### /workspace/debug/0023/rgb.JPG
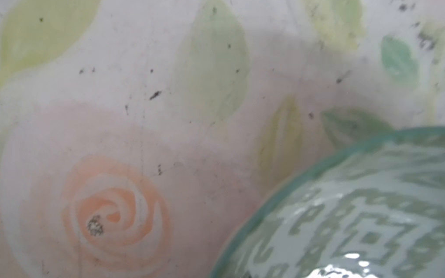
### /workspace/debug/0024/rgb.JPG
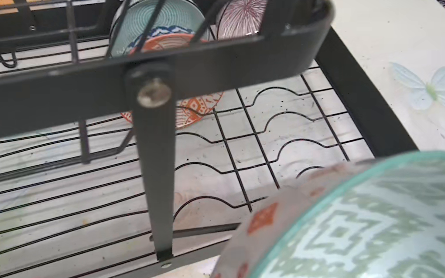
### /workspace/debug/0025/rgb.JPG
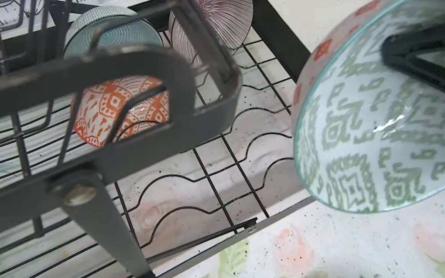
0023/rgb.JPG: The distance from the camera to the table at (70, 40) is 110 millimeters.
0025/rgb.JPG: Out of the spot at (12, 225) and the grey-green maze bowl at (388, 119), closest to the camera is the spot at (12, 225).
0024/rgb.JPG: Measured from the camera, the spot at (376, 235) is 123 millimeters away.
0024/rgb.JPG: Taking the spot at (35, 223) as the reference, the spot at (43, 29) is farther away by 61 millimeters.
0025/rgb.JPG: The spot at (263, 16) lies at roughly 401 millimeters from the camera.
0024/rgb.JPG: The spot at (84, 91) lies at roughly 68 millimeters from the camera.
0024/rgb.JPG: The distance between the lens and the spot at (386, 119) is 316 millimeters.
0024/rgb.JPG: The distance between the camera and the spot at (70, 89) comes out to 66 millimeters.
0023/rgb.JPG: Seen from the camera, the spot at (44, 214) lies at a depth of 111 millimeters.
